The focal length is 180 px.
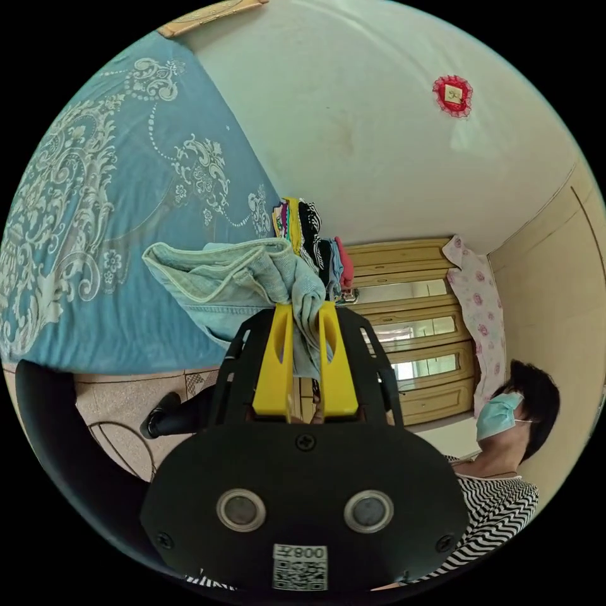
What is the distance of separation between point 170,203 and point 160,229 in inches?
4.06

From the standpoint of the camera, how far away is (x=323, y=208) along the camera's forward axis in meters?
1.36

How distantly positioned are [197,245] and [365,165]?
1141 mm

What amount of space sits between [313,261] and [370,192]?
2.481 feet

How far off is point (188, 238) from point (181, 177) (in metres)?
0.20

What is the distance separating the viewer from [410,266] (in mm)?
1688

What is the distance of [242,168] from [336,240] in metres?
1.00

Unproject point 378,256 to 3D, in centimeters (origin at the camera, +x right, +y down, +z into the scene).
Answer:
(79.6, -56.1, 179.6)

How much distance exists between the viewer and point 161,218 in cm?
29.8

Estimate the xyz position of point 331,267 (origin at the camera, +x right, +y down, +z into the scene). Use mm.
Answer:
(210, -330, 1430)

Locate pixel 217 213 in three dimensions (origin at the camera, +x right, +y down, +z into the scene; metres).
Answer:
(-0.310, -0.333, 0.525)

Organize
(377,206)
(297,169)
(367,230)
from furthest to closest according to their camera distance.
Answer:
(367,230) → (377,206) → (297,169)

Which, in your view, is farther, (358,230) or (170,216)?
(358,230)

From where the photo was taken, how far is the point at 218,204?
52.4 cm

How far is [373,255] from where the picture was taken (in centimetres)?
181.0

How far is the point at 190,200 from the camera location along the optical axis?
0.40 m

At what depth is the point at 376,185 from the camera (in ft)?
3.51

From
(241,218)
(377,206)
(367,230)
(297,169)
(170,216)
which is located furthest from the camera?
(367,230)

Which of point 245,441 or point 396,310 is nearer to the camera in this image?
point 245,441

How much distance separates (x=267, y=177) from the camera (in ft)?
3.18

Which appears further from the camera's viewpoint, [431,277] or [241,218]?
[431,277]

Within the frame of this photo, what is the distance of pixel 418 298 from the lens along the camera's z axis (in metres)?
1.65

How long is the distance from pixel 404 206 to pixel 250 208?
51.20 inches
